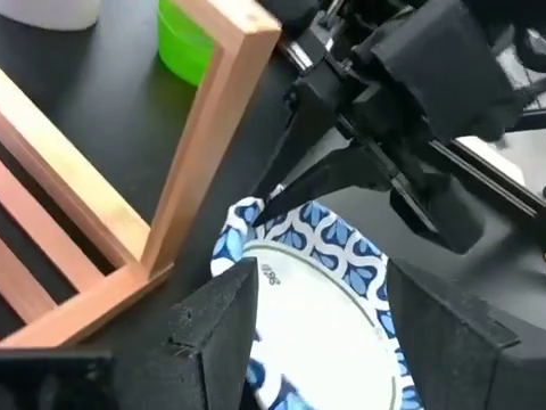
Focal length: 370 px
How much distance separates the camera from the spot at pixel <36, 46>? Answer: 12.1 inches
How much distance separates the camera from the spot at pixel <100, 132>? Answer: 11.0 inches
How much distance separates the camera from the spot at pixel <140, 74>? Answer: 13.4 inches
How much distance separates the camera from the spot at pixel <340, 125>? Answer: 7.5 inches
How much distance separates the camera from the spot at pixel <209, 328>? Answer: 2.5 inches
